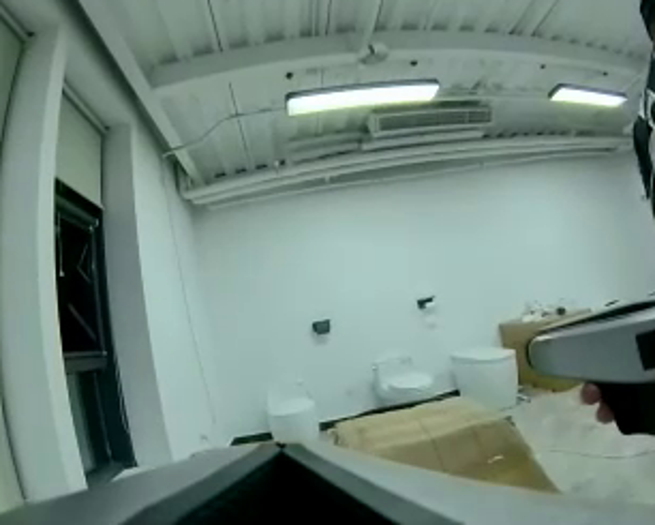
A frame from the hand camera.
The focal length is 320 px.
nearest to cam (pixel [557, 313]|pixel [489, 181])	Pixel [557, 313].
nearest to cam (pixel [221, 343]|pixel [401, 459])	Pixel [401, 459].
pixel [238, 155] distance to camera	3.16 m.
pixel [210, 236] camera distance	3.23 m.
depth reading for pixel [377, 281]	3.32 m.
pixel [377, 281]–pixel [221, 343] distance	1.68 m.
